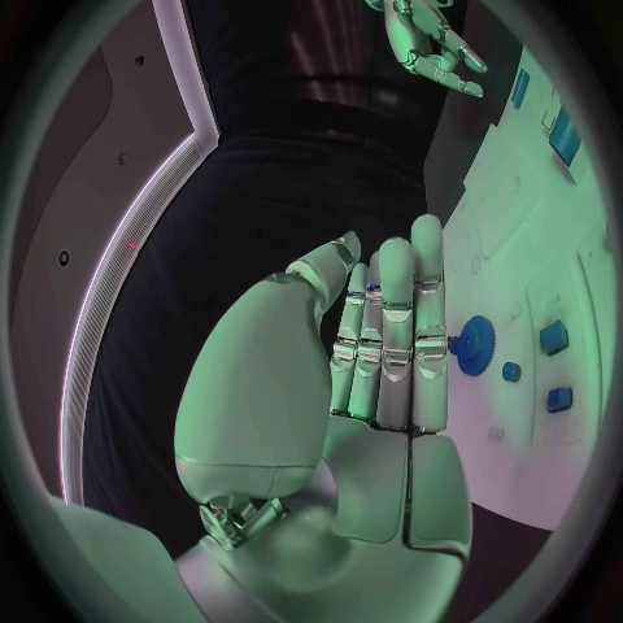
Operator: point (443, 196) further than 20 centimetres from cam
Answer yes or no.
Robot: Yes.
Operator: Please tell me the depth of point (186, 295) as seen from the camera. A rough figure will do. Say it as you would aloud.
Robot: Sixty-eight centimetres.
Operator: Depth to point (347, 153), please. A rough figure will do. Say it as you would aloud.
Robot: Eighty-nine centimetres.
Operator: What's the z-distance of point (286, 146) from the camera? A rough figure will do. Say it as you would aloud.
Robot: Ninety-six centimetres.
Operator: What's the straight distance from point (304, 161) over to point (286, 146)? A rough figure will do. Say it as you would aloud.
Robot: Twenty-three centimetres.
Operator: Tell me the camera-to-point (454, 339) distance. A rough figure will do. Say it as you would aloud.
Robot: Twenty-one centimetres.
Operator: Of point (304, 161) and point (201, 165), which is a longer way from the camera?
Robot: Point (201, 165).
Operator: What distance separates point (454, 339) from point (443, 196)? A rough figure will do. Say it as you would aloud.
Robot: Thirty-two centimetres.
